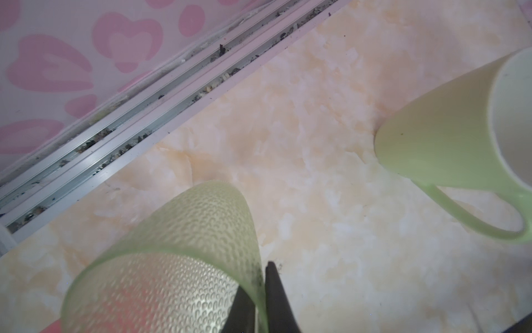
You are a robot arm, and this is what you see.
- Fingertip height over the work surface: 3.8 inches.
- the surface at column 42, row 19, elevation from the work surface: 2.0 inches.
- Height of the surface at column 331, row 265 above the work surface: 0.0 inches.
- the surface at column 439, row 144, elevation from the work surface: 3.0 inches.
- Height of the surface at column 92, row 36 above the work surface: 1.0 inches.
